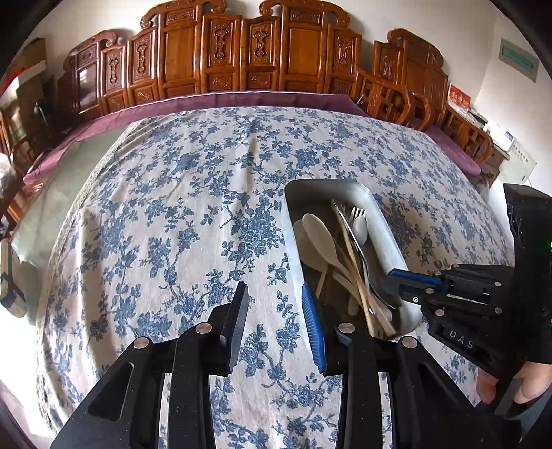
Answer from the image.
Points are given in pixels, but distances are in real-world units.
From pixel (134, 142) to pixel (313, 220) it is 48.1 centimeters.
Between pixel (449, 277) and pixel (357, 331), the distance is 13.3 centimeters.
The camera sees pixel (185, 243) at a depth of 25.9 centimeters.
